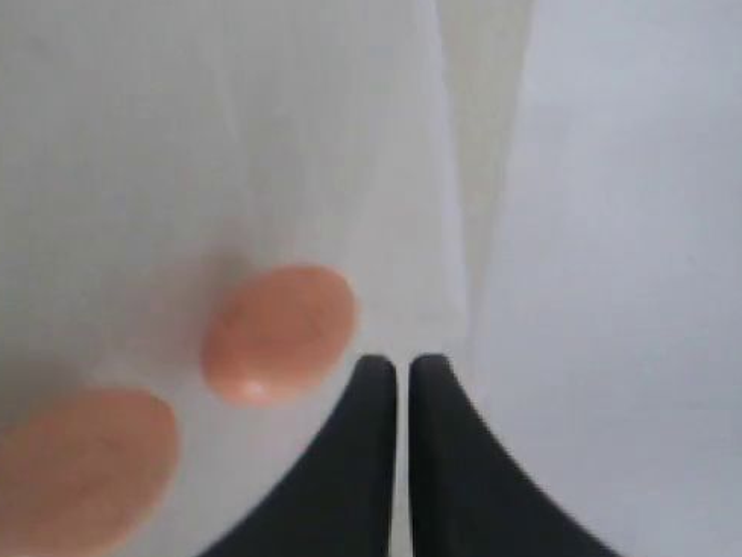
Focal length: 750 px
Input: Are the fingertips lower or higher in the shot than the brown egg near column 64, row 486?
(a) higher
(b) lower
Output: (a)
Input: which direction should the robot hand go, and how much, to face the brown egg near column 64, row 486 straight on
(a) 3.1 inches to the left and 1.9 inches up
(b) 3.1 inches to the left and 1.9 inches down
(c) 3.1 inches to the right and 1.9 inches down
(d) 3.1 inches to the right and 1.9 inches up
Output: (b)
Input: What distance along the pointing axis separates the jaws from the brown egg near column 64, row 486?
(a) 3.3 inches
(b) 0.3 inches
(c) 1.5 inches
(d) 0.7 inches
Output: (c)
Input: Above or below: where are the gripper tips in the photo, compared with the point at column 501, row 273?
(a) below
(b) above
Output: (a)
